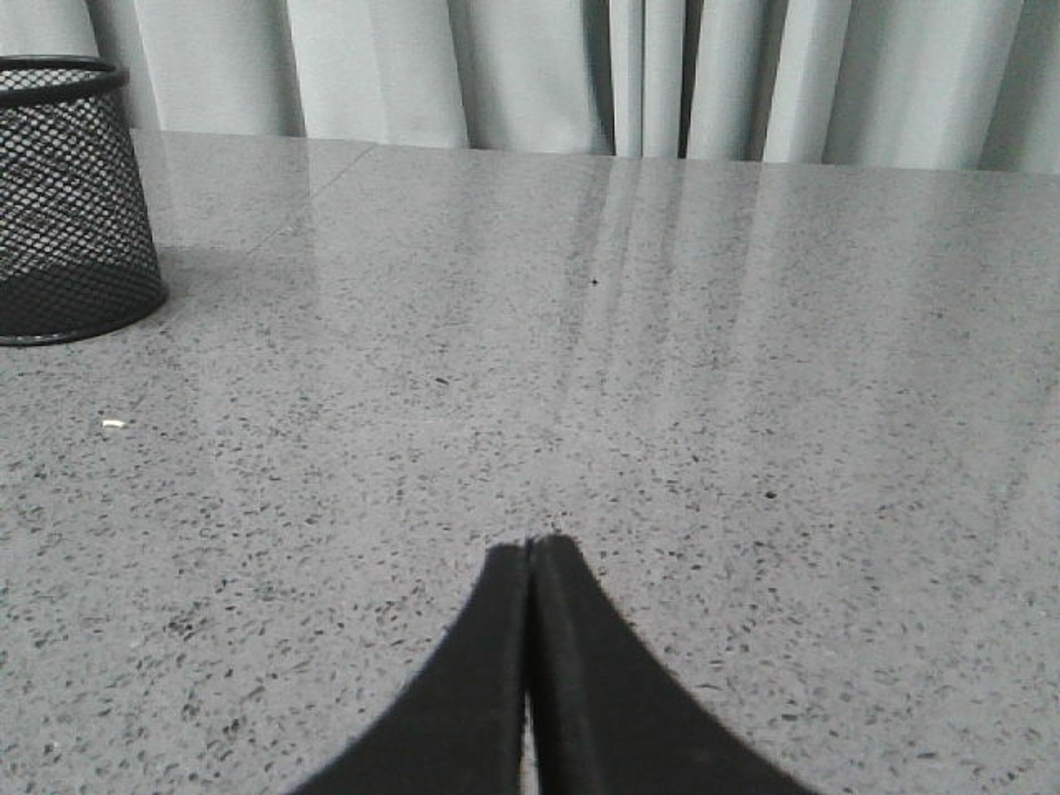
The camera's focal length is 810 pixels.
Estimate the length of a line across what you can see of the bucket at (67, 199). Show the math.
Real size ≈ 12.2 cm
Edge pixels: (82, 58), (82, 338)
Size in pixels = 338 - 58 = 280 px
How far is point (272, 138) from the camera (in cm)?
62.5
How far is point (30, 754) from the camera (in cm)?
16.9
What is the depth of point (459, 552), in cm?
22.6
